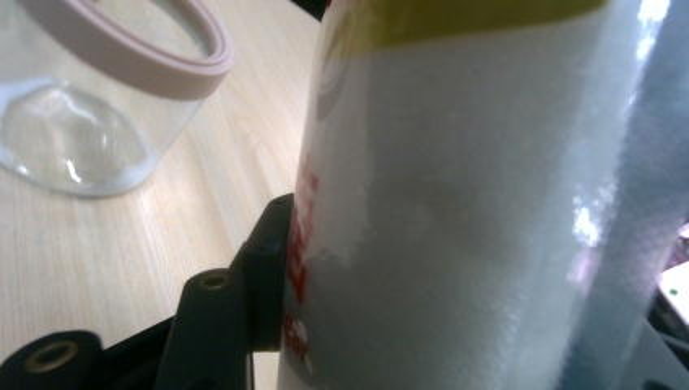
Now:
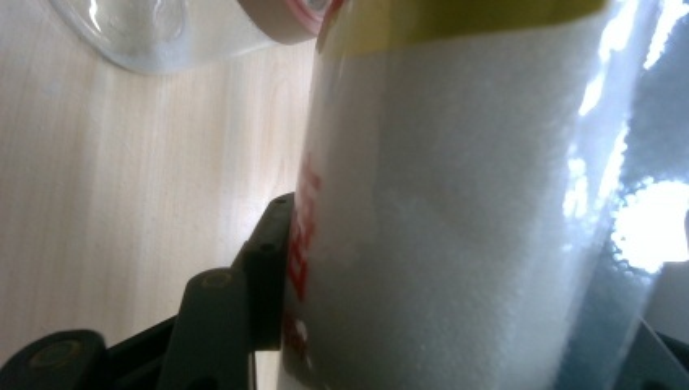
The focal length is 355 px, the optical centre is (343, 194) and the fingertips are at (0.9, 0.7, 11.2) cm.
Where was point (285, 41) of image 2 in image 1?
[208, 97]
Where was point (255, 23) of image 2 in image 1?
[169, 98]
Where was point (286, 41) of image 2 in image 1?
[209, 97]
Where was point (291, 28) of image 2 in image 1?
[203, 81]
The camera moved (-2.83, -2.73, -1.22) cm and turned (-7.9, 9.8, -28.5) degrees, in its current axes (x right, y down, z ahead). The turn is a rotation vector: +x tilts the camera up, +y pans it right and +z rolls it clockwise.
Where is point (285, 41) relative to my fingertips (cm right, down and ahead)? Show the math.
Match in image 1: (208, 97)
Lens distortion: small
Corrected for the turn = (208, 97) rotated by (7.9, -9.8, 28.5) degrees = (211, -43)
Shift in y = -43 - 41 = -84 px
Pixels from centre = -43 - 194 = -237 px
Depth = (focal length * move down - pixels from centre * move ahead) / shift = (355 * (-2.73) - (-237) * (-1.22)) / (-84) = (-969.15 - 289.14) / (-84) = -1258.29 / (-84) = 15.0 cm
Right of the camera = (x - centre x) * depth / focal length = (285 - 343) * 15.0 / 355 = -2.5 cm
Down from the camera = (y - centre y) * depth / focal length = (41 - 194) * 15.0 / 355 = -6.5 cm
From the fingertips = (right, down, depth) - fingertips = (-2.5, -6.5, 15.0) - (0.9, 0.7, 11.2) = (-3.4, -7.2, 3.8) cm
Would the fingertips close on that exact spot? no
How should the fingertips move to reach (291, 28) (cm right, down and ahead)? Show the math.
Match in image 1: (203, 81)
Lens distortion: small
Corrected for the turn = (203, 81) rotated by (7.9, -9.8, 28.5) degrees = (214, -64)
Shift in y = -64 - 28 = -92 px
Pixels from centre = -64 - 194 = -258 px
Depth = (focal length * move down - pixels from centre * move ahead) / shift = (355 * (-2.73) - (-258) * (-1.22)) / (-92) = (-969.15 - 314.76) / (-92) = -1283.91 / (-92) = 14.0 cm
Right of the camera = (x - centre x) * depth / focal length = (291 - 343) * 14.0 / 355 = -2.1 cm
Down from the camera = (y - centre y) * depth / focal length = (28 - 194) * 14.0 / 355 = -6.5 cm
From the fingertips = (right, down, depth) - fingertips = (-2.1, -6.5, 14.0) - (0.9, 0.7, 11.2) = (-3.0, -7.2, 2.8) cm
Would the fingertips close on that exact spot? no
